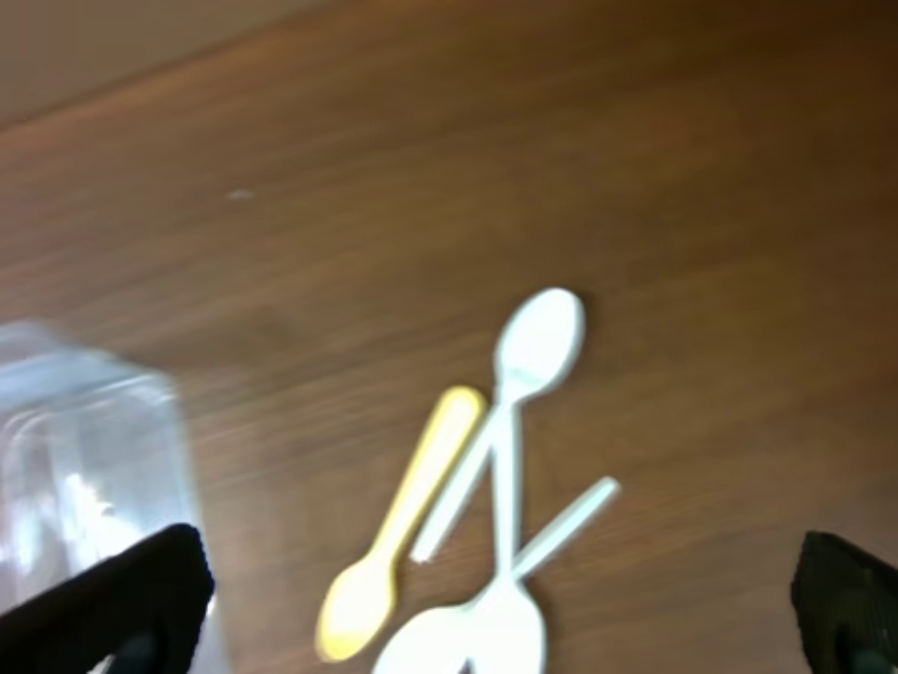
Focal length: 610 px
The container at <49, 478>: still ahead of the fingertips after they advance 100 mm in the direction they face? True or false?

True

Does the end effector have to travel left to line up with the container at <49, 478>? True or false?

True

